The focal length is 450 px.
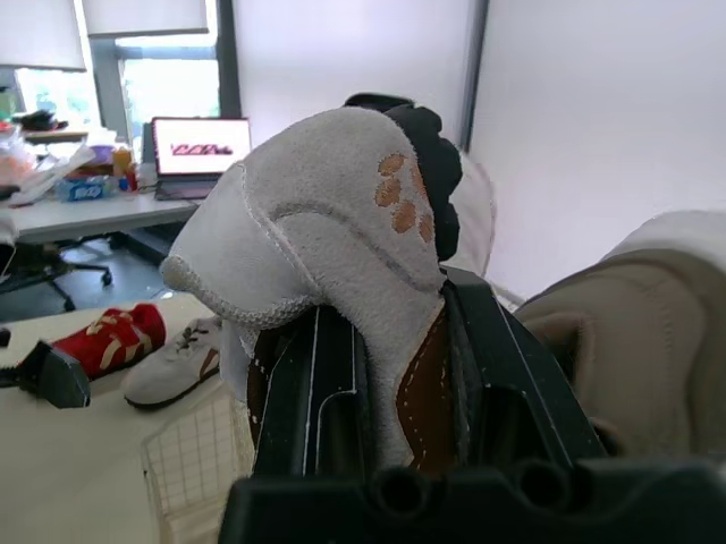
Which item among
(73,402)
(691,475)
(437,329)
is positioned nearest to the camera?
(691,475)

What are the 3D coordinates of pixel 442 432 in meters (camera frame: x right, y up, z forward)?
(0.013, -0.027, 0.074)

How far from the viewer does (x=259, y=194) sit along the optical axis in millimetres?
76

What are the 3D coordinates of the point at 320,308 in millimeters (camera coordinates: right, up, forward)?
(-8, -6, 75)

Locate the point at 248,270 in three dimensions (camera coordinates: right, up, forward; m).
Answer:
(-0.020, 0.000, 0.074)

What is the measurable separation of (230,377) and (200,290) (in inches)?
0.96

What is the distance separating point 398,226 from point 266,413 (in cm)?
3.8

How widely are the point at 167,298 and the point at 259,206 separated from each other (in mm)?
728

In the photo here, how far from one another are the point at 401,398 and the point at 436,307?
0.017m

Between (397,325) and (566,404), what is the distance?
0.028 metres

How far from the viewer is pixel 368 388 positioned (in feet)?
0.235

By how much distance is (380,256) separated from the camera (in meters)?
0.076

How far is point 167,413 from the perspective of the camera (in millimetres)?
495

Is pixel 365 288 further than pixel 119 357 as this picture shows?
No

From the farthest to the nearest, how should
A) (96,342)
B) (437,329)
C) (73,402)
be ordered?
(96,342)
(73,402)
(437,329)

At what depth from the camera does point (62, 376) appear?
252 mm

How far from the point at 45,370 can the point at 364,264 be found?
27.6 cm

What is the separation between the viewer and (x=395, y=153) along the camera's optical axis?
0.082 meters

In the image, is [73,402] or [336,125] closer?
[336,125]

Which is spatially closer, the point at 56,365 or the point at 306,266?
the point at 306,266

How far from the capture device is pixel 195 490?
1.284ft

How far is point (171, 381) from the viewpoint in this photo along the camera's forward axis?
0.502m

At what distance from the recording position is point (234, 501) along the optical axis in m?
0.054
